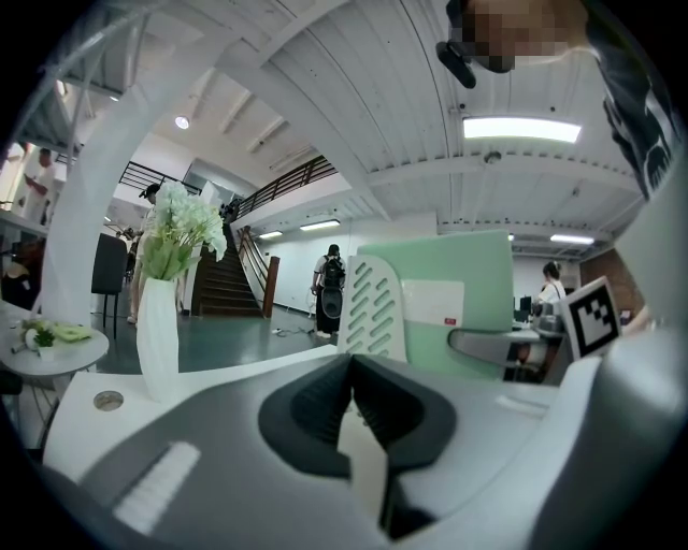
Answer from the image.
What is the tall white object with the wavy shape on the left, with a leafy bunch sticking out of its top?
It is a white vase holding pale flowers with green leaves.
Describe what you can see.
Past my dark gripper fingers there is a vase of pale flowers, a light green panel and a black-and-white square marker, with people, a staircase and a white ceiling with lights in the large room beyond.
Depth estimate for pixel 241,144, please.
4.60 meters
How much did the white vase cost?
I can't tell the vase's price from this photo.
